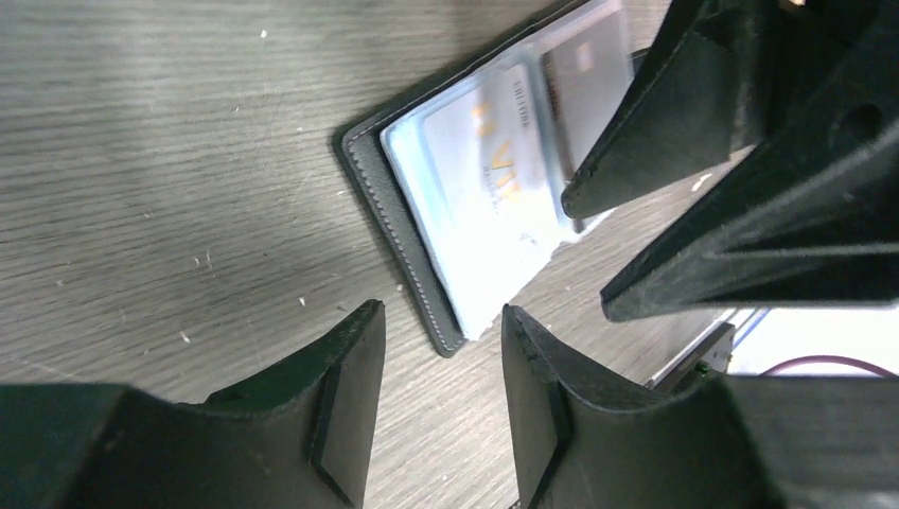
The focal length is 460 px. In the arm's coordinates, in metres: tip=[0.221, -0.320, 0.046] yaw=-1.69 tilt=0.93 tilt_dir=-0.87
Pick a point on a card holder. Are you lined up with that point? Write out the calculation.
Card holder: at (357, 140)
Going straight down, the gripper lands at: (389, 291)
Error right in the picture ≈ -0.014 m
Error up in the picture ≈ 0.054 m
Picture right, in the arm's axes = (cos(yaw), sin(yaw)) = (cos(-1.69), sin(-1.69)) = (-0.119, -0.993)
Picture up, in the arm's axes = (-sin(yaw), cos(yaw)) = (0.993, -0.119)
Move = error right × picture right + error up × picture up = -0.014 × (-0.119, -0.993) + 0.054 × (0.993, -0.119) = (0.055, 0.007) m
New position = tip + move = (0.221, -0.320) + (0.055, 0.007) = (0.276, -0.313) m
Length of the move = √(0.055² + 0.007²) = 0.055 m
Lined up (within 0.02 m)? 0.055 ≥ 0.02, so no
